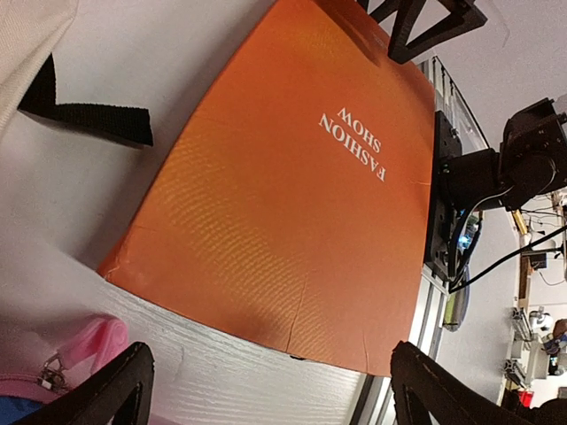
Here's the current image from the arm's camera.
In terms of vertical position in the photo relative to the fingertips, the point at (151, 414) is further down.
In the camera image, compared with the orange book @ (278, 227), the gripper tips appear lower.
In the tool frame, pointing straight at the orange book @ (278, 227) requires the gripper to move up.
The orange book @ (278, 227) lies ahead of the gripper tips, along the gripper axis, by 50 mm.
